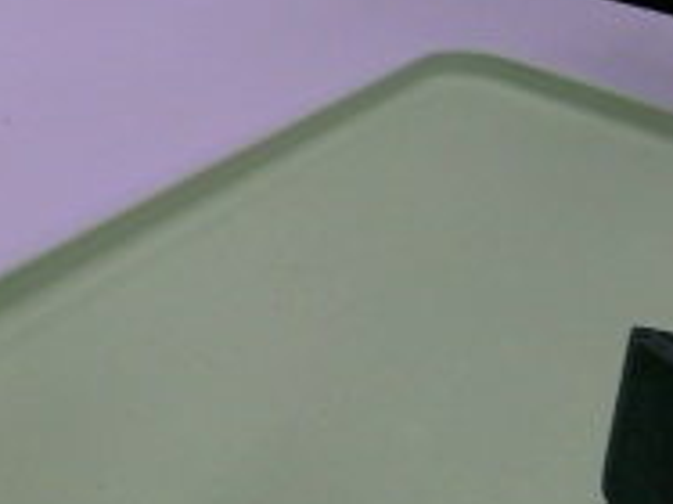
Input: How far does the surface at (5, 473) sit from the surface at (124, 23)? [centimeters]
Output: 30.3
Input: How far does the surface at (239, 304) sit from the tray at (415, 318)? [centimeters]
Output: 5.4
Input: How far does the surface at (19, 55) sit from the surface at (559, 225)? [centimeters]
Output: 25.0
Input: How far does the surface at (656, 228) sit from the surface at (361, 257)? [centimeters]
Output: 11.9
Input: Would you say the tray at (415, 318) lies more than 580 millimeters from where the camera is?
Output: no
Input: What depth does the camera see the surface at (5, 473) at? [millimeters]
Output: 166
